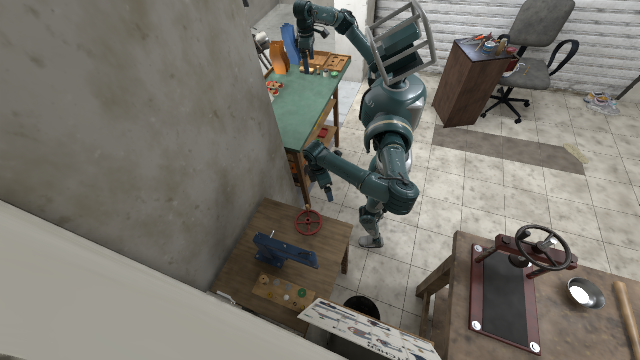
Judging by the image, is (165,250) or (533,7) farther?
(533,7)

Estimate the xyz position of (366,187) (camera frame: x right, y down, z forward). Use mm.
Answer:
(128, 21, 677)

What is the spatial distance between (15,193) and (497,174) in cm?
289.7

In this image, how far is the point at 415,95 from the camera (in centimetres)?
92.7

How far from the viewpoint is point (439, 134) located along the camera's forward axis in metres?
2.642

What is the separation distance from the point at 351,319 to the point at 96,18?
3.455 feet

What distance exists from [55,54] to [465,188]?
2.565m

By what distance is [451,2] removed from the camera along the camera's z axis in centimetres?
259.6

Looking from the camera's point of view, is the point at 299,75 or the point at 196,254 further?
the point at 299,75

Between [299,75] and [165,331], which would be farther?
[299,75]

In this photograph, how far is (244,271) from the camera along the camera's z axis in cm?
119.4

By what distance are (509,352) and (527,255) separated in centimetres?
36.5

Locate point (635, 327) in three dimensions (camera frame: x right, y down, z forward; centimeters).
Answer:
(107.8, 50.4, 83.8)

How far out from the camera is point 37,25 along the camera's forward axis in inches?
17.97

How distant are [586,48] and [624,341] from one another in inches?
118.88

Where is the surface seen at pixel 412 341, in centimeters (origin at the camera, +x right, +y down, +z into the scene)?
(30.5, 53.2, 80.7)

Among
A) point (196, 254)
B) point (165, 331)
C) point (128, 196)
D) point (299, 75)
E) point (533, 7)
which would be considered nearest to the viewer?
point (165, 331)

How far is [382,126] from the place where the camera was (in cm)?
86.3

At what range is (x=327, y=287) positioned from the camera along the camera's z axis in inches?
44.18

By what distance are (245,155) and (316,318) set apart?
2.580 ft

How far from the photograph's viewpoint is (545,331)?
869 mm

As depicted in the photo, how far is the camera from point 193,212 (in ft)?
3.139

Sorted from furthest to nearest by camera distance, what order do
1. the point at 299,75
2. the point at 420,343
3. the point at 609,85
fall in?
the point at 609,85
the point at 299,75
the point at 420,343
